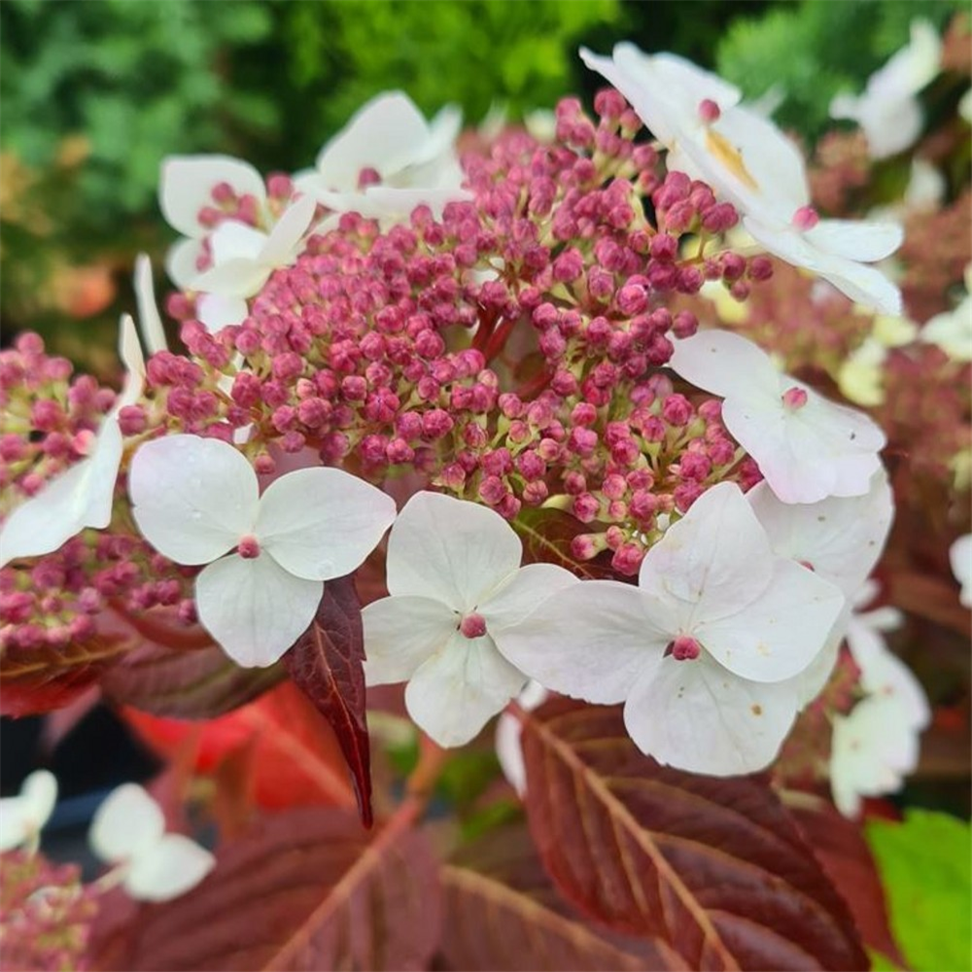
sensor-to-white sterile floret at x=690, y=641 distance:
0.196 m
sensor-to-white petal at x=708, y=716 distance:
0.202 m
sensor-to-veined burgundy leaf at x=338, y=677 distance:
0.188 m
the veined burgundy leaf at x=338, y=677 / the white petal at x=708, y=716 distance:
0.047 m
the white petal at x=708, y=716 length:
0.021 m
